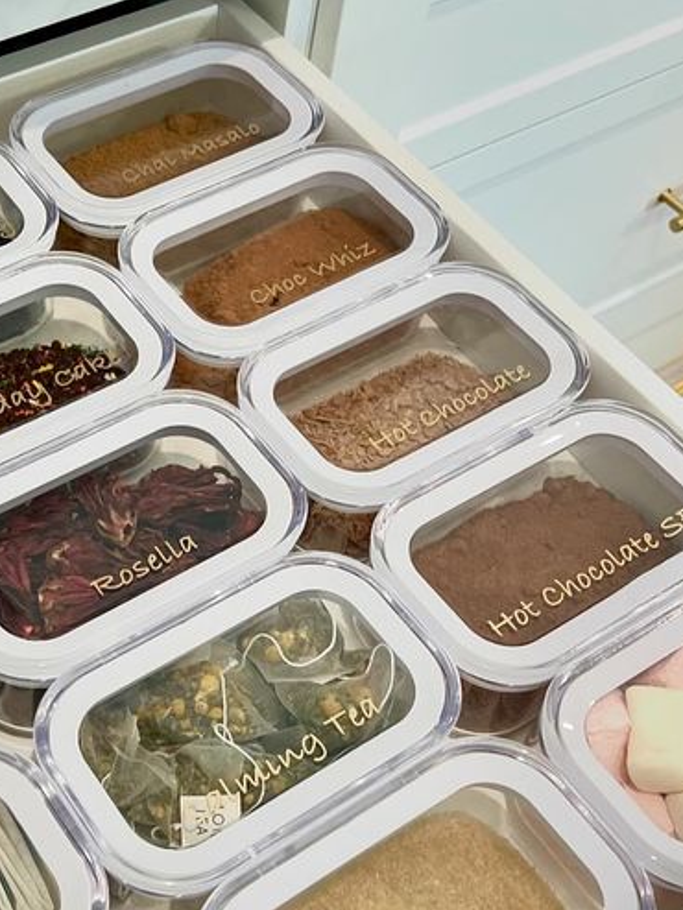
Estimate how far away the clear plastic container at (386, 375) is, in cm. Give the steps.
Edge pixels: (276, 458), (542, 307)
Actual size ≈ 16.6 cm
Apparent size = √((542 − 276)² + (458 − 307)²) = 306 px
Focal length ≈ 1320 px
Distance = focal length × actual size / apparent size = 1320 × 16.6 / 306 = 71.6 cm
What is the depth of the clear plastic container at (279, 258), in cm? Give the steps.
Edge pixels: (176, 363), (435, 205)
Actual size ≈ 17.5 cm
Apparent size = √((435 − 176)² + (363 − 205)²) = 303 px
Distance = focal length × actual size / apparent size = 1320 × 17.5 / 303 = 76.2 cm
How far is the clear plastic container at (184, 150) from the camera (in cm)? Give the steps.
Edge pixels: (42, 190), (285, 70)
Actual size ≈ 16.5 cm
Apparent size = √((285 − 42)² + (190 − 70)²) = 271 px
Distance = focal length × actual size / apparent size = 1320 × 16.5 / 271 = 80.4 cm
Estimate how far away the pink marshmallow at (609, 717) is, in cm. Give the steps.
Edge pixels: (618, 690), (619, 734)
Actual size ≈ 2.0 cm
Apparent size = √((619 − 618)² + (734 − 690)²) = 44 px
Distance = focal length × actual size / apparent size = 1320 × 2.0 / 44 = 60.0 cm
